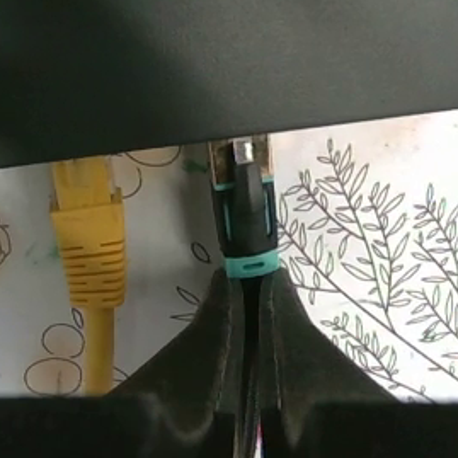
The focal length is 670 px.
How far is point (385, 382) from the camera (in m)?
0.175
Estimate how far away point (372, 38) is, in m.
0.110
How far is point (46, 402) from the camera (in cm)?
3.4
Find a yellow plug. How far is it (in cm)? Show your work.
Position in the image: (87, 210)
Edge pixels: (66, 279), (127, 271)
Apparent size = sqrt((127 - 66)^2 + (279 - 271)^2) = 62 px
Real size ≈ 1.2 cm
Depth = focal length * real size / apparent size = 670 * 1.2 / 62 = 13.0 cm
